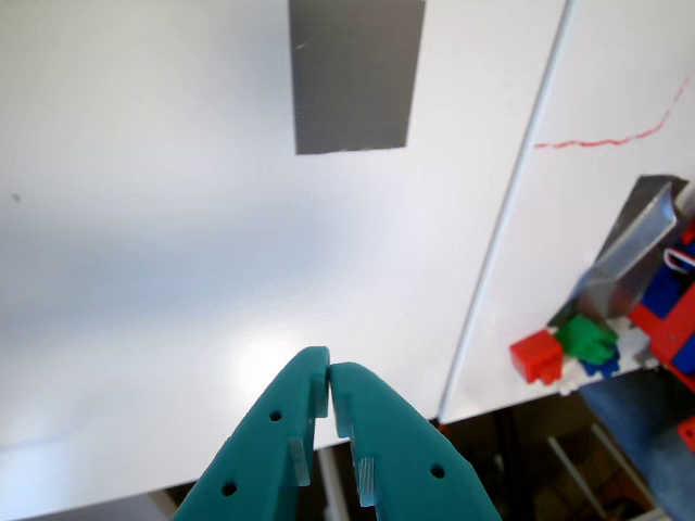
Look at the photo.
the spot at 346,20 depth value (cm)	12.3
